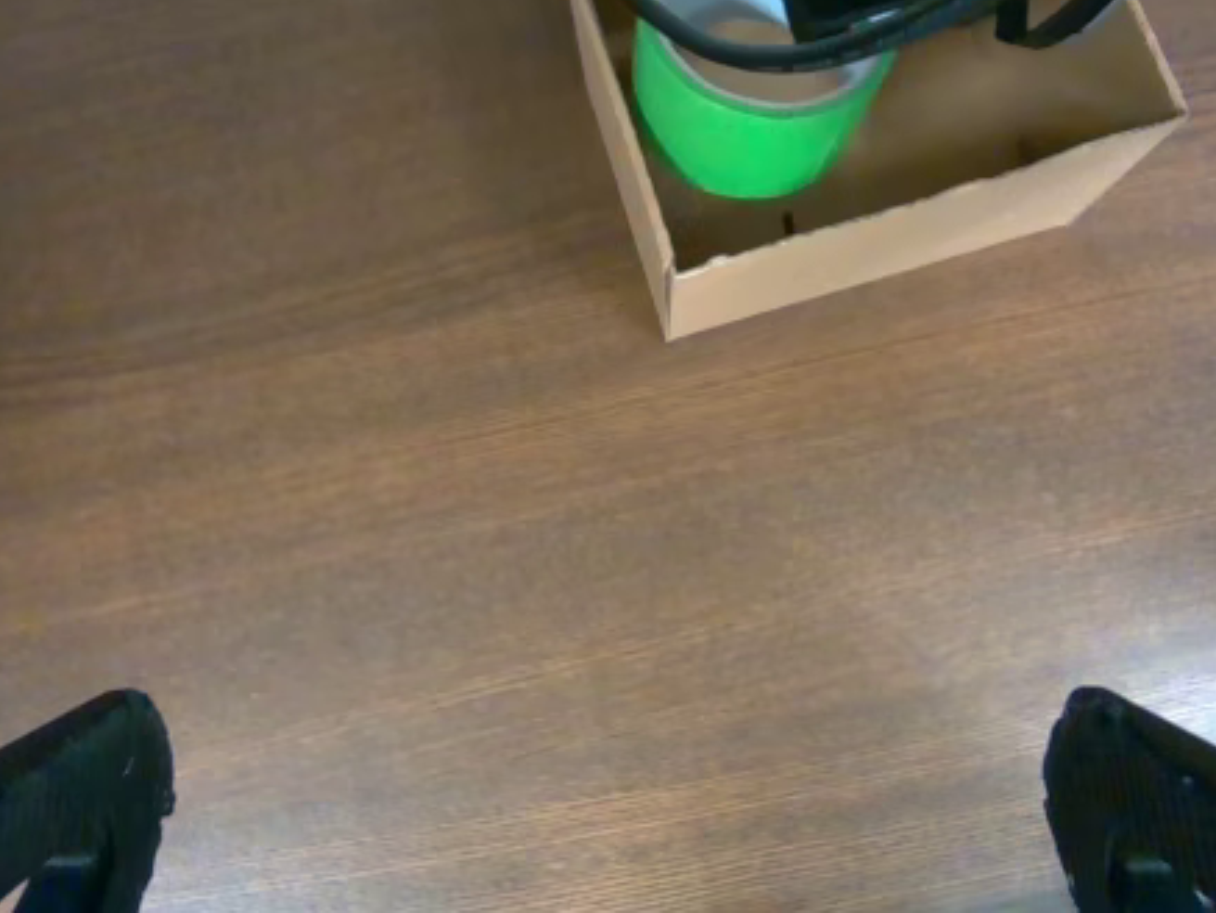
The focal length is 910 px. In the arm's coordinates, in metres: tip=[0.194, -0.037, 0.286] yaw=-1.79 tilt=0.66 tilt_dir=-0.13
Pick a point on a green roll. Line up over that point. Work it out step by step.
Green roll: pixel (755, 132)
Spot straight below the gripper: (660, 631)
Error right in the image ≈ 0.037 m
Error up in the image ≈ 0.189 m
Image right, in the arm's axes = (cos(yaw), sin(yaw)) = (cos(-1.79), sin(-1.79)) = (-0.217, -0.976)
Image up, in the arm's axes = (-sin(yaw), cos(yaw)) = (0.976, -0.217)
Move = error right * image right + error up * image up = 0.037 * (-0.217, -0.976) + 0.189 * (0.976, -0.217) = (0.176, -0.077) m
Goal = tip + move = (0.194, -0.037) + (0.176, -0.077) = (0.370, -0.114) m
Distance to move = sqrt(0.176^2 + (-0.077)^2) = 0.192 m
Already lined up (within 0.02 m)? 0.192 >= 0.02, so no
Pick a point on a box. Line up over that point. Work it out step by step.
Box: pixel (1008, 129)
Spot straight below the gripper: (660, 631)
Error right in the image ≈ 0.163 m
Error up in the image ≈ 0.231 m
Image right, in the arm's axes = (cos(yaw), sin(yaw)) = (cos(-1.79), sin(-1.79)) = (-0.217, -0.976)
Image up, in the arm's axes = (-sin(yaw), cos(yaw)) = (0.976, -0.217)
Move = error right * image right + error up * image up = 0.163 * (-0.217, -0.976) + 0.231 * (0.976, -0.217) = (0.190, -0.209) m
Goal = tip + move = (0.194, -0.037) + (0.190, -0.209) = (0.384, -0.246) m
Distance to move = sqrt(0.190^2 + (-0.209)^2) = 0.282 m
Already lined up (within 0.02 m)? 0.282 >= 0.02, so no
